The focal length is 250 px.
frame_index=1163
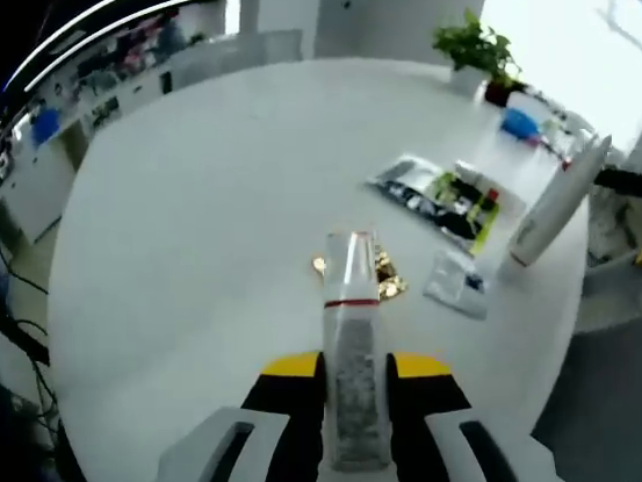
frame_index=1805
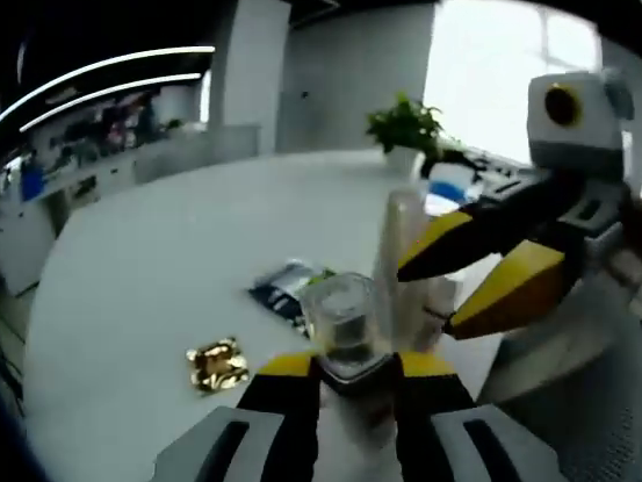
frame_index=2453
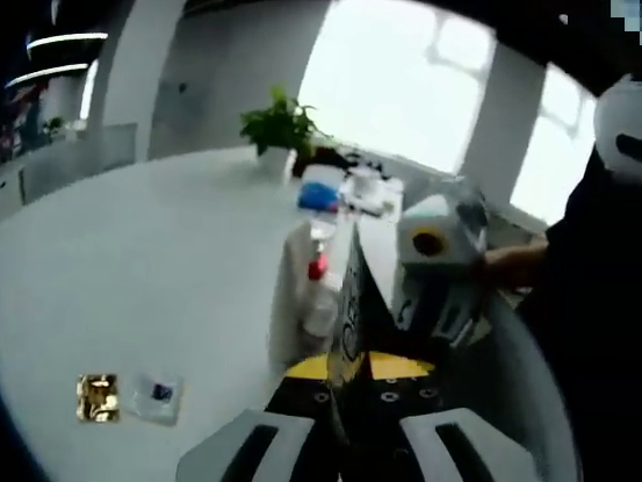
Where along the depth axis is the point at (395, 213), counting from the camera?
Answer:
934 mm
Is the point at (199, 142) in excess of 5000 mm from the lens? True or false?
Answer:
false
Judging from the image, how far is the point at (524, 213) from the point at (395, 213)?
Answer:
1990 mm
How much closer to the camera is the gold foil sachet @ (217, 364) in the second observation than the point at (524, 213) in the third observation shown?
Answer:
1640 mm
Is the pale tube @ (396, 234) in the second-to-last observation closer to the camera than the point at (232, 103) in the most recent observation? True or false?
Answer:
true
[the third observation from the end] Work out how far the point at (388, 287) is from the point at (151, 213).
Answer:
288 mm
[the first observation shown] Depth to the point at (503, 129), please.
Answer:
498 mm
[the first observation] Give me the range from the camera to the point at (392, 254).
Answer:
223 mm
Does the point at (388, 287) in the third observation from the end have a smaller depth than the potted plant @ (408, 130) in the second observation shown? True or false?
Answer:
true
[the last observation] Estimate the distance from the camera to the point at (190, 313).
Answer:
306 mm
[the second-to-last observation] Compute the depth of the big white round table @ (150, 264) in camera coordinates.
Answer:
367 mm
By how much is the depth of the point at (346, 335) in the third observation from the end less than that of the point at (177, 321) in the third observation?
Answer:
182 mm
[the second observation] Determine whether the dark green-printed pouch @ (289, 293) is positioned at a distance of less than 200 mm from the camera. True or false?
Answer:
false
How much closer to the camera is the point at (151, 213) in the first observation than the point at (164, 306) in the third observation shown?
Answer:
43 mm
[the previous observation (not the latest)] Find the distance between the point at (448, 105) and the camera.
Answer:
1792 mm
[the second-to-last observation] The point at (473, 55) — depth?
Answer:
1421 mm
